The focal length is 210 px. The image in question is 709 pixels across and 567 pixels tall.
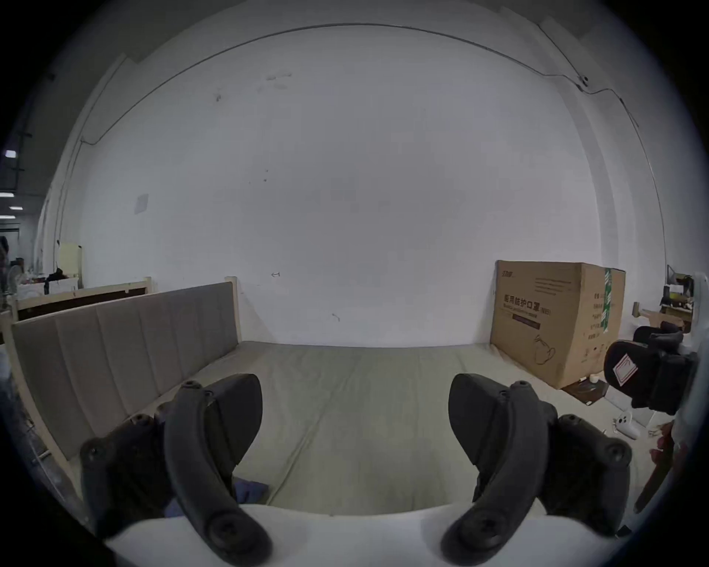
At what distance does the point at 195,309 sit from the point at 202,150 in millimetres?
1170

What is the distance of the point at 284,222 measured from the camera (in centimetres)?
107.5

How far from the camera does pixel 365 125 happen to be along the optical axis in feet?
3.26

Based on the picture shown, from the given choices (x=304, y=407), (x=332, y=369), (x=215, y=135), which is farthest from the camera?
(x=215, y=135)

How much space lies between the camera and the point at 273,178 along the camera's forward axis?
104.8cm

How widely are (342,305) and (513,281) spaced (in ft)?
3.08

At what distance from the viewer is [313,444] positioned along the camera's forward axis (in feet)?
1.39

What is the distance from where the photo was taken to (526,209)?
1.00 m

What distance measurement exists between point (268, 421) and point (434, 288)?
3.211 feet

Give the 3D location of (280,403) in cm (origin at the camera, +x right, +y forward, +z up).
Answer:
(-24.4, 58.7, -38.6)

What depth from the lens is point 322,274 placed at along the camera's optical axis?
1098mm

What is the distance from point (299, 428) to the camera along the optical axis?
48.1 centimetres

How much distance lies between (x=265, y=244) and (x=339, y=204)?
1.519 ft

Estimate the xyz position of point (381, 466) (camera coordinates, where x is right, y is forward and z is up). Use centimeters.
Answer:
(5.9, 35.4, -41.0)

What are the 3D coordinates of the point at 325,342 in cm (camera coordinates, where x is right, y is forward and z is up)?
(-16.5, 113.7, -32.0)

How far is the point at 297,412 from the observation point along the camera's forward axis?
0.55 metres

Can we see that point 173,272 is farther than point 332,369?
Yes

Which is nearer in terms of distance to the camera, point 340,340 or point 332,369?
point 332,369

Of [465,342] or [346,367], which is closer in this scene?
[346,367]

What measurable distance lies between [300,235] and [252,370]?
712 millimetres

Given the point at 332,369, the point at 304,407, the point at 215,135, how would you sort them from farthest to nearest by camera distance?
the point at 215,135 > the point at 332,369 > the point at 304,407

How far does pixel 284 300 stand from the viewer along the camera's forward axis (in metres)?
1.12

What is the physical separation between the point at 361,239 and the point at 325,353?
0.61m
